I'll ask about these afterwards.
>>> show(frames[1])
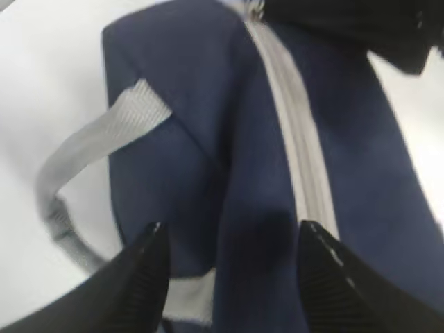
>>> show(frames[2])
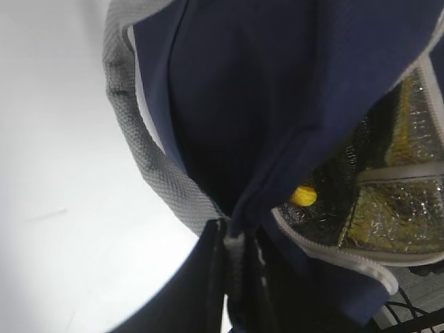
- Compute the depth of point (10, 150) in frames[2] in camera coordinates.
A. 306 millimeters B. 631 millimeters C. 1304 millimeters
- A
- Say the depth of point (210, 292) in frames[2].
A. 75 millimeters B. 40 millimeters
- A
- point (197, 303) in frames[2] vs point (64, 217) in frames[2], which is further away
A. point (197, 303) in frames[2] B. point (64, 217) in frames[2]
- B
